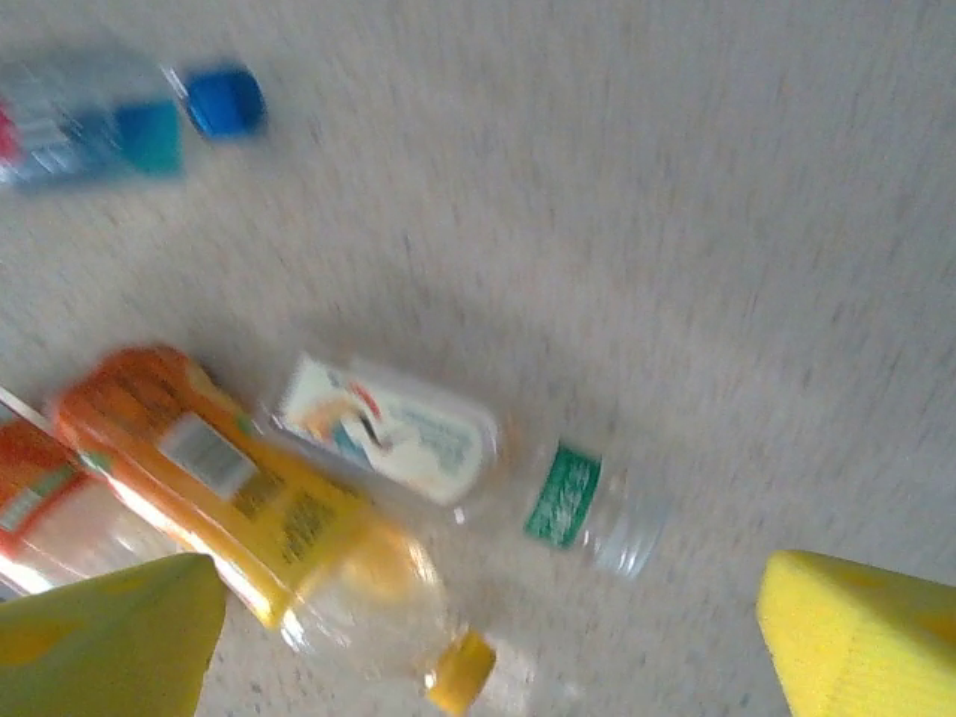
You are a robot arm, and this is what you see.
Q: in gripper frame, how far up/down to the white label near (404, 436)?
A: 47mm down
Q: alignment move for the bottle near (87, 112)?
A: 167mm to the left, 60mm up
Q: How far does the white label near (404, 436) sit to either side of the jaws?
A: 30mm to the left
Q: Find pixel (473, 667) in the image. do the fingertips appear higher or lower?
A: higher
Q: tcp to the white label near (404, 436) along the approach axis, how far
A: approximately 113mm
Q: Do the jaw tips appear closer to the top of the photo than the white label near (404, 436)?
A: no
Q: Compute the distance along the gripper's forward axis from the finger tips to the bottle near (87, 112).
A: approximately 196mm
